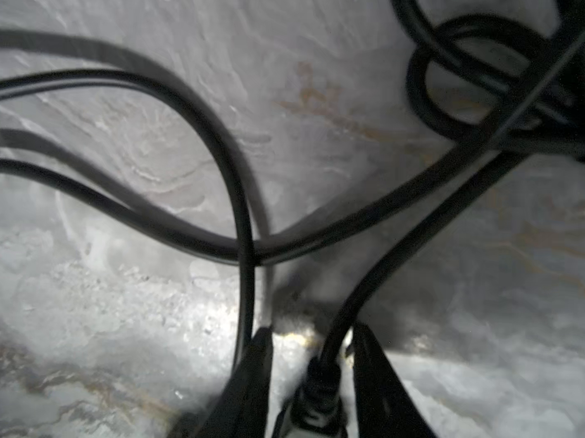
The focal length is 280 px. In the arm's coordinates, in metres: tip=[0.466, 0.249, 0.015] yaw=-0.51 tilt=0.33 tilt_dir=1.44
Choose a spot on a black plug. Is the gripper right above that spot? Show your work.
Black plug: pixel (319, 389)
Where the gripper would land: (316, 343)
Error right in the picture ~ 0.003 m
Error up in the picture ~ -0.007 m
Picture right, in the arm's axes = (cos(yaw), sin(yaw)) = (cos(-0.51), sin(-0.51)) = (0.873, -0.488)
Picture up, in the arm's axes = (-sin(yaw), cos(yaw)) = (0.488, 0.873)
Move = error right * picture right + error up * picture up = 0.003 * (0.873, -0.488) + (-0.007) * (0.488, 0.873) = (-0.001, -0.008) m
Goal = tip + move = (0.466, 0.249) + (-0.001, -0.008) = (0.465, 0.241) m
Length of the move = sqrt((-0.001)**2 + (-0.008)**2) = 0.008 m
Lined up (within 0.02 m)? 0.008 < 0.02, so yes
